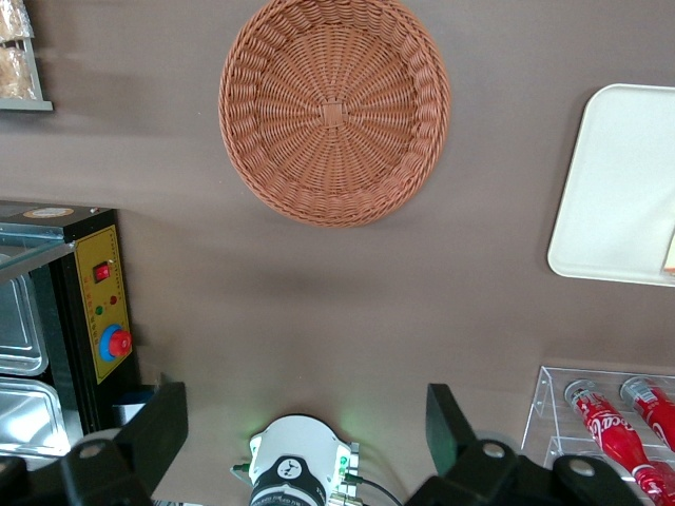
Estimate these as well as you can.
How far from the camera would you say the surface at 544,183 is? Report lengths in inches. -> About 22.5 inches.
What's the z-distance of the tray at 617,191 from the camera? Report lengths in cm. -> About 56.5 centimeters.
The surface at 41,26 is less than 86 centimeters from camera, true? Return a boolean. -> True
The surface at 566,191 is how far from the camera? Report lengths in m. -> About 0.569 meters.
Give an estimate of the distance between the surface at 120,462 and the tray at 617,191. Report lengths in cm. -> About 65.5 centimeters.
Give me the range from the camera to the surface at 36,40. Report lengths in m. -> About 0.568 meters.
